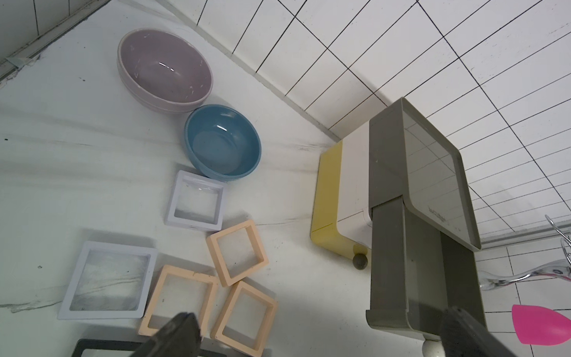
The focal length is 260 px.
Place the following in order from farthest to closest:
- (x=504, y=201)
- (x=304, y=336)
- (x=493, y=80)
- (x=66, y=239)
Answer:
(x=504, y=201), (x=493, y=80), (x=304, y=336), (x=66, y=239)

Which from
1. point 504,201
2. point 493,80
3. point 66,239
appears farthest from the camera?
point 504,201

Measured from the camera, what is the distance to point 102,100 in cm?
37.4

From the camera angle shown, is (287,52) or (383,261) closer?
(383,261)

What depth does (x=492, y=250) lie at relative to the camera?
834 mm

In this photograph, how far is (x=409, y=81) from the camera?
0.503 metres

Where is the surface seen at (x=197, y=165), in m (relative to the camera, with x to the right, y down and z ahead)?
(-0.120, -0.017, 0.376)

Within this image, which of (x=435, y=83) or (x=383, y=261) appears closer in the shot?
(x=383, y=261)

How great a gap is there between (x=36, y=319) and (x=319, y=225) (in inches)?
14.24

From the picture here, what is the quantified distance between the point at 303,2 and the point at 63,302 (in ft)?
1.656

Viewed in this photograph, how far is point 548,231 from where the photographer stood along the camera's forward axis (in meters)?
0.725

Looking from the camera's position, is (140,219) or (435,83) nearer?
(140,219)

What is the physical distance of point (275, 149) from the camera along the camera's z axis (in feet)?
1.706

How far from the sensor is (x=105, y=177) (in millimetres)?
343

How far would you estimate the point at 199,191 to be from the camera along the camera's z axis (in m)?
0.401

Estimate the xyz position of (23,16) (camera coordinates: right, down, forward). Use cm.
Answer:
(-31.3, -18.3, 34.4)

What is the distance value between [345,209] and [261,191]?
14.9 cm

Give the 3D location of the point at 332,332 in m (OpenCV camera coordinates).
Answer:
(0.084, 0.250, 0.448)

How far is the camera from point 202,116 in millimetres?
411

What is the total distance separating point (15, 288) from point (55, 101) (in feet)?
0.652

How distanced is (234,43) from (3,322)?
0.496 m

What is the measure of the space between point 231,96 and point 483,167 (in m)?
0.629

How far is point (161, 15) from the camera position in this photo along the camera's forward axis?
0.480m
